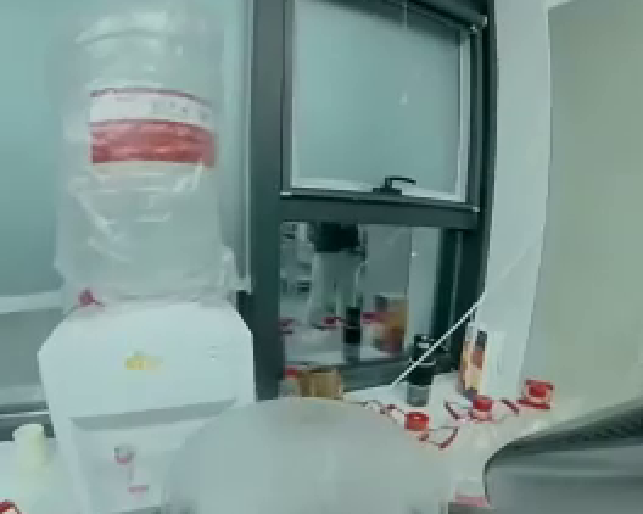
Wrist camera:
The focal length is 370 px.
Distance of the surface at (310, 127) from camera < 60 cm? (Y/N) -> N.
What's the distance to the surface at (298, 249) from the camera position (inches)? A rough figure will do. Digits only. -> 53
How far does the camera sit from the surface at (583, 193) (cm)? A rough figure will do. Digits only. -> 108
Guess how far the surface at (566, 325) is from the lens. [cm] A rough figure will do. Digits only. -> 112
